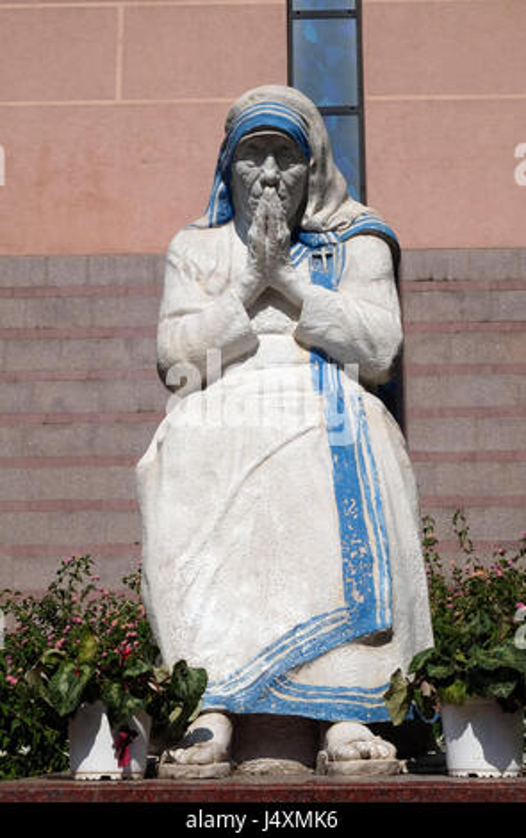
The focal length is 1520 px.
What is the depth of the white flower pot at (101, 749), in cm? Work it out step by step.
Edges: (69, 741), (149, 741)
Physical size ≈ 25.9 cm
Size in pixels = 149 - 69 = 80 px
Depth = focal length × physical size / size in pixels = 1520 × 25.9 / 80 = 492.1 cm
